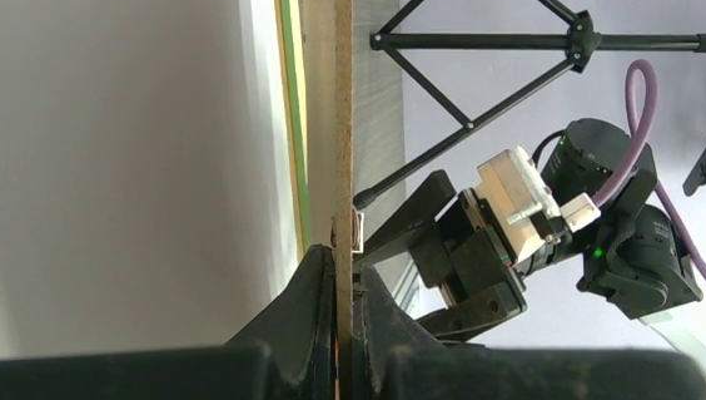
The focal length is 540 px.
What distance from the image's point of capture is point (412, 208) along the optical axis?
0.393 meters

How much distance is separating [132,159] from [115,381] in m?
0.266

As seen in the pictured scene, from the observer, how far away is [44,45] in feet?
0.745

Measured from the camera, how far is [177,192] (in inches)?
12.24

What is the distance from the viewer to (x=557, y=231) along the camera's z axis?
1.029 feet

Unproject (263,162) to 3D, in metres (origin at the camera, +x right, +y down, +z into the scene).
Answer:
(-0.067, -0.028, 0.409)

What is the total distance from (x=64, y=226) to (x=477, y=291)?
258mm

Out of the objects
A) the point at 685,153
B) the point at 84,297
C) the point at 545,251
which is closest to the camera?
the point at 84,297

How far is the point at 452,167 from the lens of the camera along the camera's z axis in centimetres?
89.4

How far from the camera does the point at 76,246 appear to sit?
0.247 meters

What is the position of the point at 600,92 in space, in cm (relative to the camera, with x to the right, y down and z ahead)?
(36.7, -16.0, 79.3)

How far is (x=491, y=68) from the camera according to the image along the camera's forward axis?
0.826m

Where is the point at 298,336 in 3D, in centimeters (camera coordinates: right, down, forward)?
(-0.9, 2.2, 8.7)

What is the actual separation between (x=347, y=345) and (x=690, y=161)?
0.865 meters

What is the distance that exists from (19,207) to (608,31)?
789 mm

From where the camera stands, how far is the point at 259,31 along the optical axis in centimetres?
39.8

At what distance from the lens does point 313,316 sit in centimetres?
9.7

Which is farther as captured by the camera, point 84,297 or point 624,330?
point 624,330

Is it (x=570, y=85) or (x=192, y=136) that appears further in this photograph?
(x=570, y=85)

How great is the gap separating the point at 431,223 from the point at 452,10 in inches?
20.67

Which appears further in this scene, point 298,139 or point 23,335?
point 298,139

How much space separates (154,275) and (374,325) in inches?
9.17

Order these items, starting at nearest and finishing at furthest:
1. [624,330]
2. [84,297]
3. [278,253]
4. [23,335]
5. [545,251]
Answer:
1. [23,335]
2. [84,297]
3. [545,251]
4. [278,253]
5. [624,330]
